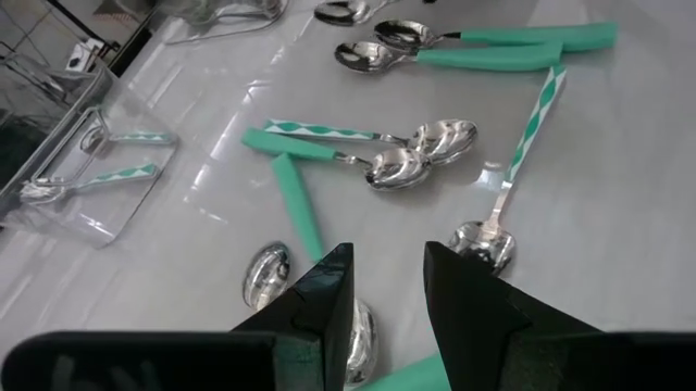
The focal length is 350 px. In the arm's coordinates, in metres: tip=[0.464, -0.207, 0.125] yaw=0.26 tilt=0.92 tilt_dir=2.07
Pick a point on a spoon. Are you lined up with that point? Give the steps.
Spoon: at (480, 238)
Spot straight below the gripper: (431, 330)
Gap right in the picture: about 0.036 m
Gap up in the picture: about 0.047 m
Picture right, in the arm's axes = (cos(yaw), sin(yaw)) = (cos(0.26), sin(0.26)) = (0.966, 0.257)
Picture up, in the arm's axes = (-sin(yaw), cos(yaw)) = (-0.257, 0.966)
Move = gap right * picture right + gap up * picture up = 0.036 * (0.966, 0.257) + 0.047 * (-0.257, 0.966) = (0.023, 0.055) m
Goal = tip + move = (0.464, -0.207) + (0.023, 0.055) = (0.487, -0.152) m
Distance to move = sqrt(0.023^2 + 0.055^2) = 0.060 m
Lined up (within 0.02 m)? 0.060 >= 0.02, so no
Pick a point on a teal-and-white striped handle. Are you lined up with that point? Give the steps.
Teal-and-white striped handle: at (557, 72)
Spot straight below the gripper: (431, 330)
Gap right in the picture: about 0.112 m
Gap up in the picture: about 0.169 m
Picture right, in the arm's axes = (cos(yaw), sin(yaw)) = (cos(0.26), sin(0.26)) = (0.966, 0.257)
Picture up, in the arm's axes = (-sin(yaw), cos(yaw)) = (-0.257, 0.966)
Move = gap right * picture right + gap up * picture up = 0.112 * (0.966, 0.257) + 0.169 * (-0.257, 0.966) = (0.065, 0.192) m
Goal = tip + move = (0.464, -0.207) + (0.065, 0.192) = (0.529, -0.015) m
Distance to move = sqrt(0.065^2 + 0.192^2) = 0.203 m
Lined up (within 0.02 m)? 0.203 >= 0.02, so no
